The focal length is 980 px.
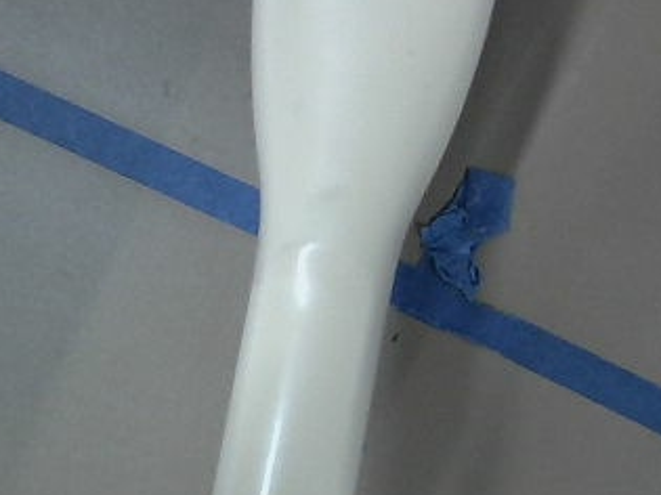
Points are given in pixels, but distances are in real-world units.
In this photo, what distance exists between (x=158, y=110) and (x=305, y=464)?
0.09m

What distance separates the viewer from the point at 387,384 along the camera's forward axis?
224mm

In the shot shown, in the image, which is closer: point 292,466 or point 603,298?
point 292,466

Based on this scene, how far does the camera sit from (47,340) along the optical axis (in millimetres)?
226

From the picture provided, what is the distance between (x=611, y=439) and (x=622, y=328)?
2.7cm

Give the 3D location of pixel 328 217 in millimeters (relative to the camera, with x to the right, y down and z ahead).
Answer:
(0, -5, 157)

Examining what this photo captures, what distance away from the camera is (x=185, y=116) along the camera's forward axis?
0.21 m

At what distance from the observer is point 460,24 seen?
0.496ft

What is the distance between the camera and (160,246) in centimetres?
21.9

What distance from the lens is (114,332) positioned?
0.22 metres

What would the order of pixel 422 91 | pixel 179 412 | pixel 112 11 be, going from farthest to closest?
pixel 179 412
pixel 112 11
pixel 422 91

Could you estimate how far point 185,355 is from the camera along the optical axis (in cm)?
22.5

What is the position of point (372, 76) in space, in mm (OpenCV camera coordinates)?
(6, -26, 152)

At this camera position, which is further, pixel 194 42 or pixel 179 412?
pixel 179 412

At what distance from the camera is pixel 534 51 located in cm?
20.5

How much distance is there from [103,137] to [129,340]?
0.05 meters

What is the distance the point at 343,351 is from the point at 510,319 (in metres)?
0.07

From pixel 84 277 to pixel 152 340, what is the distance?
0.02m

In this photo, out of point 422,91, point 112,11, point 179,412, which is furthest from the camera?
point 179,412

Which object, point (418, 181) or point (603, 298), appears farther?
point (603, 298)

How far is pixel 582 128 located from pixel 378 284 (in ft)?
0.23

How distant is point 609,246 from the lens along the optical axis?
214 mm

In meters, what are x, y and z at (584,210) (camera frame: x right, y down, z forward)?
(0.054, -0.008, 0.212)
